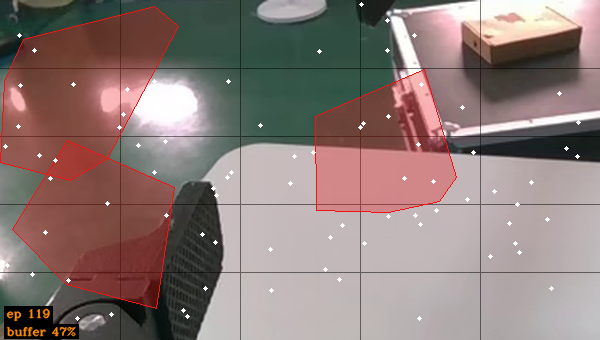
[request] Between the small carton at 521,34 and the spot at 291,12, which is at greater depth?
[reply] the spot at 291,12
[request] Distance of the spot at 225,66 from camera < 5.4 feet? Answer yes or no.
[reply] no
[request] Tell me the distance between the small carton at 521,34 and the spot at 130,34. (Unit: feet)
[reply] roughly 7.2 feet
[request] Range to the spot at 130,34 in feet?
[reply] roughly 11.0 feet
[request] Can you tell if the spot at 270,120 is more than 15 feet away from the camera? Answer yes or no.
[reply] no
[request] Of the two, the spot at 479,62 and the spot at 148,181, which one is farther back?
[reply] the spot at 148,181
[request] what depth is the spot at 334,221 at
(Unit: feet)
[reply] roughly 2.4 feet
